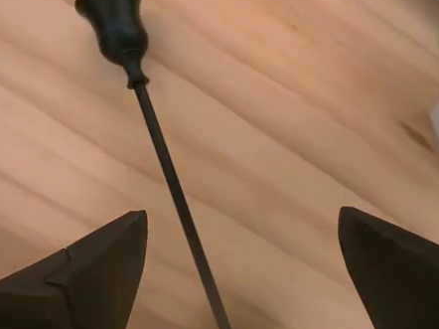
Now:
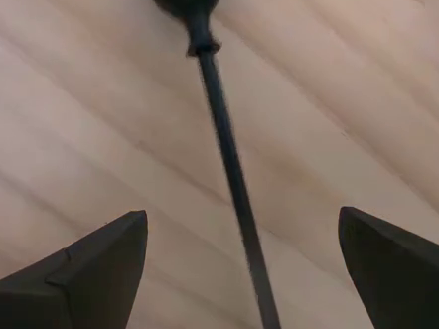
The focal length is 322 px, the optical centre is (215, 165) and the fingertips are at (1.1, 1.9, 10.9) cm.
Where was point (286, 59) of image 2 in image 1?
[207, 82]
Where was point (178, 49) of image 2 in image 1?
[125, 83]
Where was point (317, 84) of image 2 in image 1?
[234, 100]
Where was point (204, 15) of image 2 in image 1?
[136, 61]
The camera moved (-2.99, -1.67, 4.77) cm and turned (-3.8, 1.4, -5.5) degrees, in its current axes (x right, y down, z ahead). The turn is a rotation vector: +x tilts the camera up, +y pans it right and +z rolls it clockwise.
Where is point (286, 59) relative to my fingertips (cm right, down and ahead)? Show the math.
Same point in image 1: (207, 82)
Lens distortion: small
With the camera's turn undone = (207, 82) rotated by (3.8, -1.4, 5.5) degrees = (208, 58)
Shift in x = 208 − 286 = -78 px
Pixels from centre = 208 − 215 = -7 px
Depth = (focal length × move right − pixels from centre × move ahead) ÷ shift = (322 × (-2.99) − (-7) × 4.77) ÷ (-78) = (-962.78 − (-33.39)) ÷ (-78) = -929.39 ÷ (-78) = 11.9 cm
Right of the camera = (x − centre x) × depth ÷ focal length = (286 − 215) × 11.9 ÷ 322 = 2.6 cm
Down from the camera = (y − centre y) × depth ÷ focal length = (59 − 165) × 11.9 ÷ 322 = -3.9 cm
From the fingertips = (right, down, depth) − fingertips = (2.6, -3.9, 11.9) − (1.1, 1.9, 10.9) = (1.5, -5.8, 1.0) cm
Between the fingers? no
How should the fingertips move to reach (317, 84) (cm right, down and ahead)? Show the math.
Same point in image 1: (234, 100)
Lens distortion: small
With the camera's turn undone = (234, 100) rotated by (3.8, -1.4, 5.5) degrees = (234, 79)
Shift in x = 234 − 317 = -83 px
Pixels from centre = 234 − 215 = 19 px
Depth = (focal length × move right − pixels from centre × move ahead) ÷ shift = (322 × (-2.99) − 19 × 4.77) ÷ (-83) = (-962.78 − 90.63) ÷ (-83) = -1053.41 ÷ (-83) = 12.7 cm
Right of the camera = (x − centre x) × depth ÷ focal length = (317 − 215) × 12.7 ÷ 322 = 4.0 cm
Down from the camera = (y − centre y) × depth ÷ focal length = (84 − 165) × 12.7 ÷ 322 = -3.2 cm
From the fingertips = (right, down, depth) − fingertips = (4.0, -3.2, 12.7) − (1.1, 1.9, 10.9) = (2.9, -5.1, 1.8) cm
Between the fingers? no
